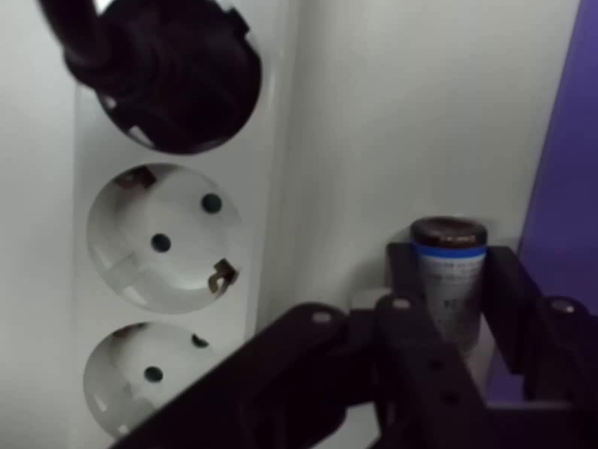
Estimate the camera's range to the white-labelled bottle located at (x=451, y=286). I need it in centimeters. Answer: Approximately 16.0 cm
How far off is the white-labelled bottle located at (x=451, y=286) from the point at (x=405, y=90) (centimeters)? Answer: Approximately 6.1 cm
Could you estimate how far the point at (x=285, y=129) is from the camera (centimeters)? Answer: Approximately 16.0 cm
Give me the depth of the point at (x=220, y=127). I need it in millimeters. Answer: Approximately 131 mm
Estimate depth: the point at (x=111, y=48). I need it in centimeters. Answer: Approximately 8.9 cm
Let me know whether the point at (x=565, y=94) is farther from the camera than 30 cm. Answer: No
